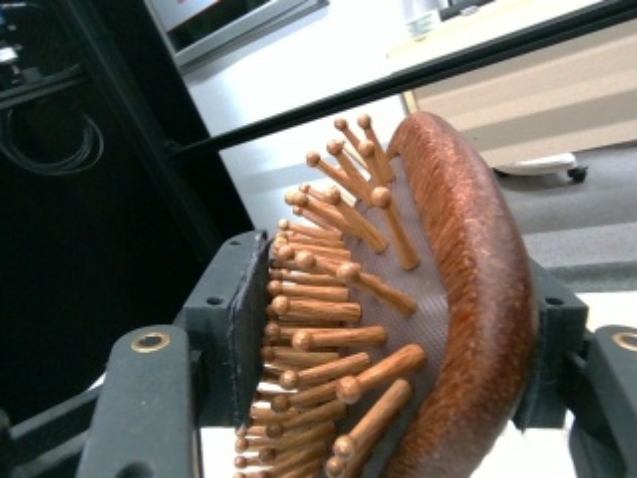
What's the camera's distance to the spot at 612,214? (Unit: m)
About 1.38 m from the camera.
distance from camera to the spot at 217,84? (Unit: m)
Looks like 1.47 m.
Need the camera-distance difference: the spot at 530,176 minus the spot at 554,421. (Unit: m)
The gap is 1.71 m.
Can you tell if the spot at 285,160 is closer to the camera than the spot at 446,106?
no
